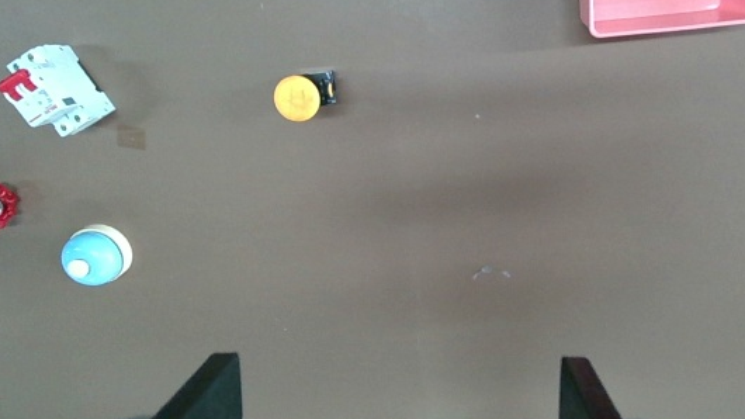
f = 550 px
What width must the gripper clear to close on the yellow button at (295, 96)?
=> The physical width of the yellow button at (295, 96) comes out to 0.037 m.
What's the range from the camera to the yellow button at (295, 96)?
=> The yellow button at (295, 96) is at a depth of 0.456 m.
